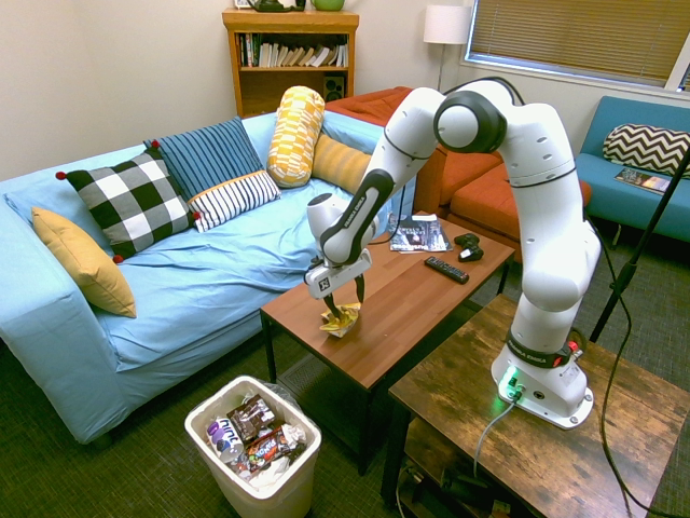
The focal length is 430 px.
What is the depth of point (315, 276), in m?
1.100
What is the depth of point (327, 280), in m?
1.127
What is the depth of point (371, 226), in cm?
101.9
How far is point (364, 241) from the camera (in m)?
0.988
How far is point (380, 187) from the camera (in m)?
0.863
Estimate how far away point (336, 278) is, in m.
1.144
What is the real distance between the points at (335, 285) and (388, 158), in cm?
41.5
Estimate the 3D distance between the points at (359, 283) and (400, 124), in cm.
51.5
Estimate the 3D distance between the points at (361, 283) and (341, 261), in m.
0.256
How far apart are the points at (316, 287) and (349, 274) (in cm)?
10.9
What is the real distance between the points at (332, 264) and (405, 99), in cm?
45.9
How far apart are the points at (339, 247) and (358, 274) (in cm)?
26.1
